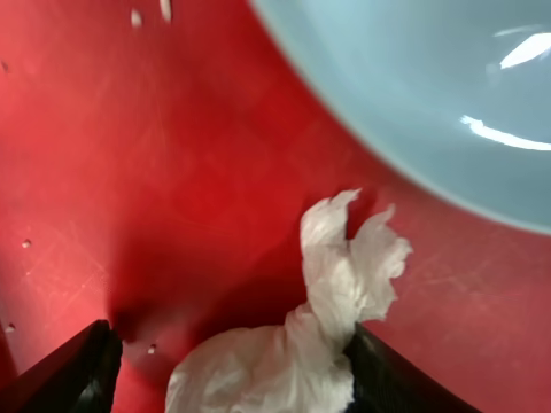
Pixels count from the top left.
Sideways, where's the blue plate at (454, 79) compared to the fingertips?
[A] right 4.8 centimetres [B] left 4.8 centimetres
A
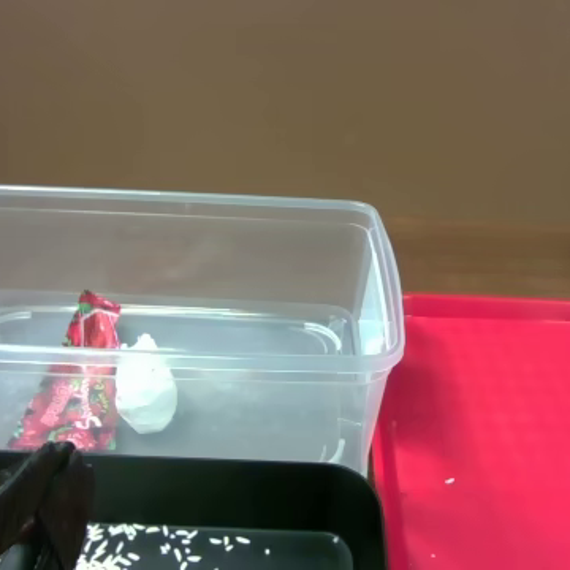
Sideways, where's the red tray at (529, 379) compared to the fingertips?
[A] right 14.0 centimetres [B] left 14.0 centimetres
A
